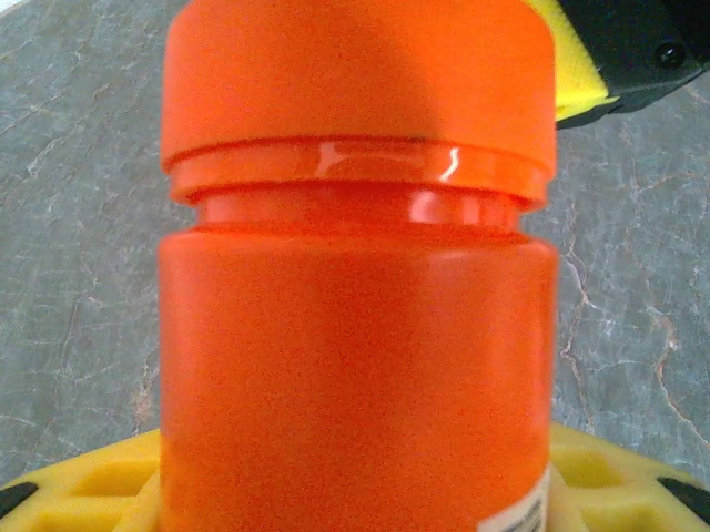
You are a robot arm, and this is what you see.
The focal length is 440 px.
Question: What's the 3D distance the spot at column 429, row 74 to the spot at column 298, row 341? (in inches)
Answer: 1.3 in.

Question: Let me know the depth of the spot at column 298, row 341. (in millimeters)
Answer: 47 mm.

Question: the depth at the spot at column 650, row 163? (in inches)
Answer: 15.2 in.

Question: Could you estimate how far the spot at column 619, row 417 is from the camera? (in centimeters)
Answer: 28.2 cm.

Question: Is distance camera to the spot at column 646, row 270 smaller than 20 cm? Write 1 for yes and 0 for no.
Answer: 0

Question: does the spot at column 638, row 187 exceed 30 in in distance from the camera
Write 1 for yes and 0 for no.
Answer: 0

